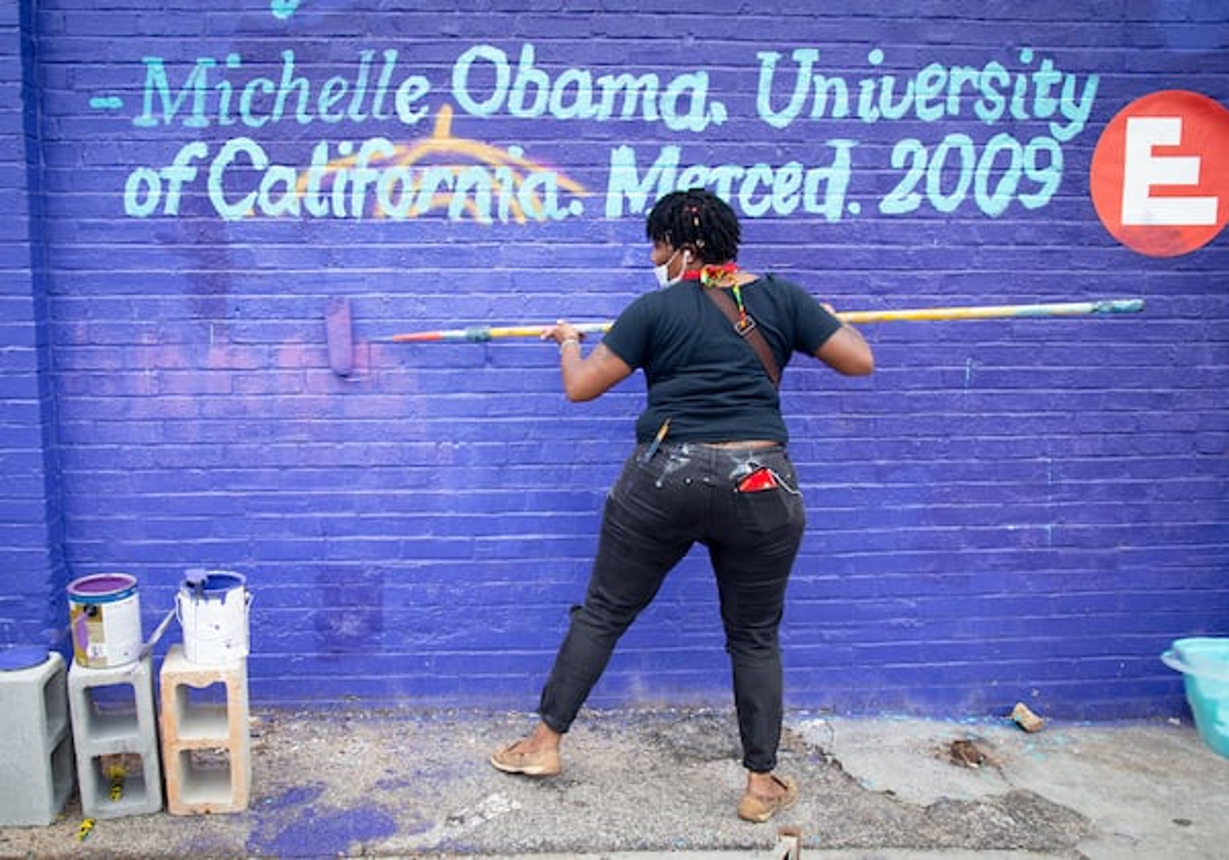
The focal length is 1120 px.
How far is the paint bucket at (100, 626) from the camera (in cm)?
352.3
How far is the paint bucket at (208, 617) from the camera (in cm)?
360.7
